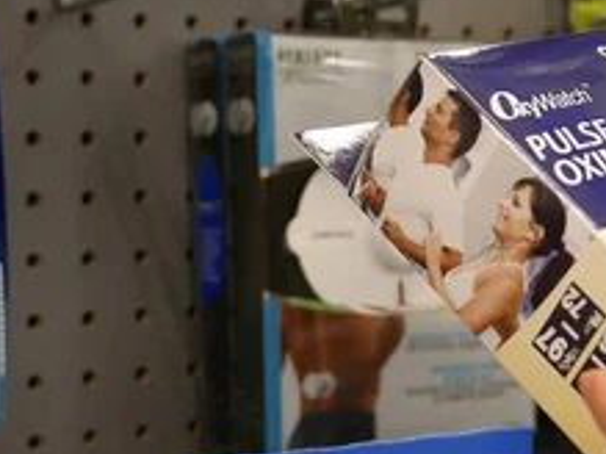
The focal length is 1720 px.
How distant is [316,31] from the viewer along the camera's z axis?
124 cm

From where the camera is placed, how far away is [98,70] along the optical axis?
45.7 inches

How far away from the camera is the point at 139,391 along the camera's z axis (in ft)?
3.90

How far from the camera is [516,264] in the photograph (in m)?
0.68

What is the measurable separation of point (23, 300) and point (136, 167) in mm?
120

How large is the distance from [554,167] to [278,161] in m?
0.45

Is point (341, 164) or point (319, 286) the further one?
point (319, 286)

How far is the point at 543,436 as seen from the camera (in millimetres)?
1322

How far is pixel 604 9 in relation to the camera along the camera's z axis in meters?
1.36

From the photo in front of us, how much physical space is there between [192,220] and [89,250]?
0.26 ft

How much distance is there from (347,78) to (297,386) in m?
0.21

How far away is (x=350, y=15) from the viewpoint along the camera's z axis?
1243 millimetres

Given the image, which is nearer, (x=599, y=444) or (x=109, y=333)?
(x=599, y=444)

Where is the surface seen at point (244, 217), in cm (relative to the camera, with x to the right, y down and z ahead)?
(-4, -1, 114)

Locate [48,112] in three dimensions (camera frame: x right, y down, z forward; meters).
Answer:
(-0.17, -0.08, 1.14)

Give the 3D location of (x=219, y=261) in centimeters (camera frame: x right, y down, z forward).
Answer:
(-6, 2, 117)

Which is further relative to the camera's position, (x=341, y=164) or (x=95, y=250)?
(x=95, y=250)

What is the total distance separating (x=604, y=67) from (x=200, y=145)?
1.52ft

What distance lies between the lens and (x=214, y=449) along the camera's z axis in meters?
1.20

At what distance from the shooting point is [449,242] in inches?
27.8

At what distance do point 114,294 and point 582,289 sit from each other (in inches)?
22.2
